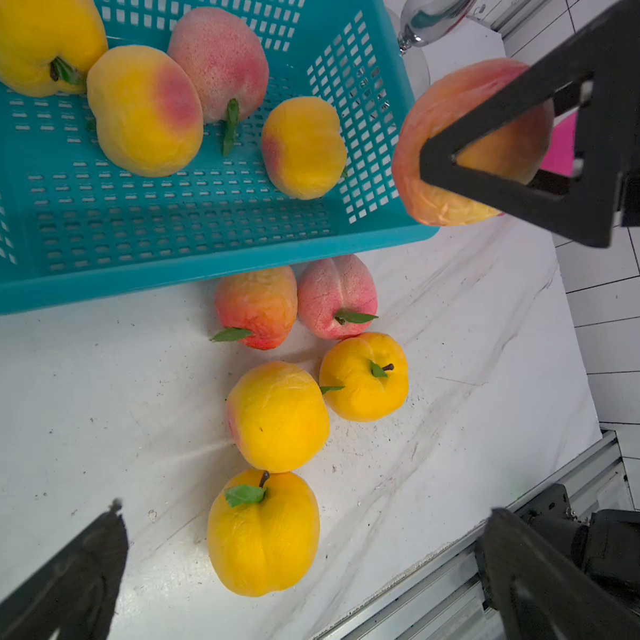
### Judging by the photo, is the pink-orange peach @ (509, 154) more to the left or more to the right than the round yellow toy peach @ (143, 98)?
right

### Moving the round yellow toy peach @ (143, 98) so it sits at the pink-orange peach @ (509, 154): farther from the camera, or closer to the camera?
closer

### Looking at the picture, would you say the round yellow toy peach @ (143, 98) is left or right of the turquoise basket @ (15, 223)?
right

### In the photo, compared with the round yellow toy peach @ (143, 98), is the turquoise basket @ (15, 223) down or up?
down

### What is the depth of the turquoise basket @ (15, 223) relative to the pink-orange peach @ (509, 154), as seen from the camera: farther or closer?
farther

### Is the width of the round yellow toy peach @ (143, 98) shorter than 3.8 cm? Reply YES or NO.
NO

